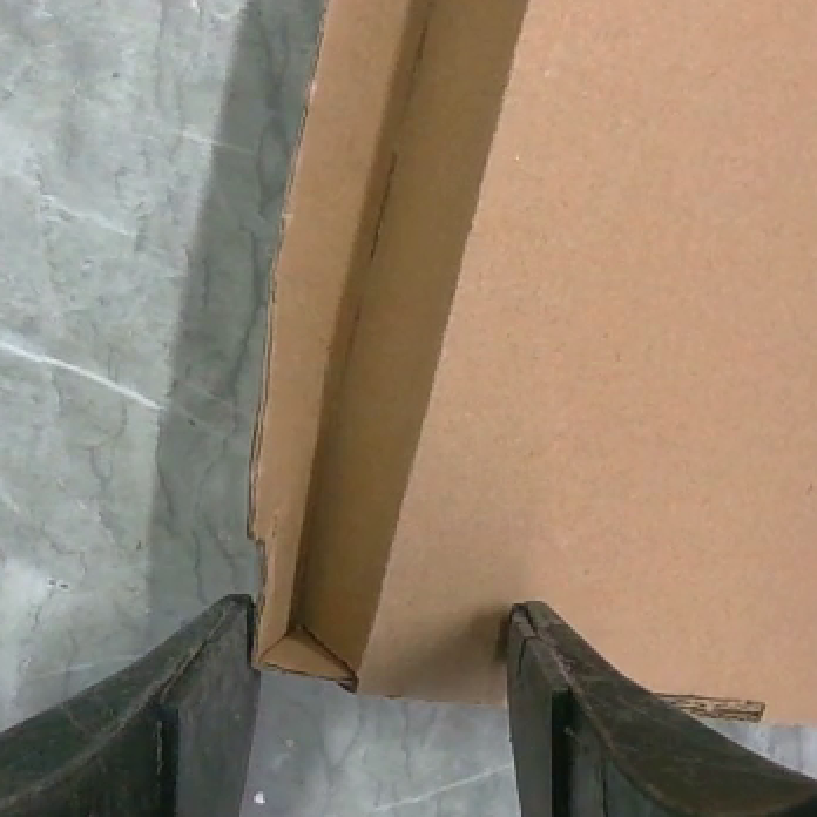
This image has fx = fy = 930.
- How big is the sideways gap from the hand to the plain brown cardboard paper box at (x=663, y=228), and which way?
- Right 4.2 centimetres
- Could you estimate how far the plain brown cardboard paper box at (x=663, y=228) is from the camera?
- 14.6 centimetres
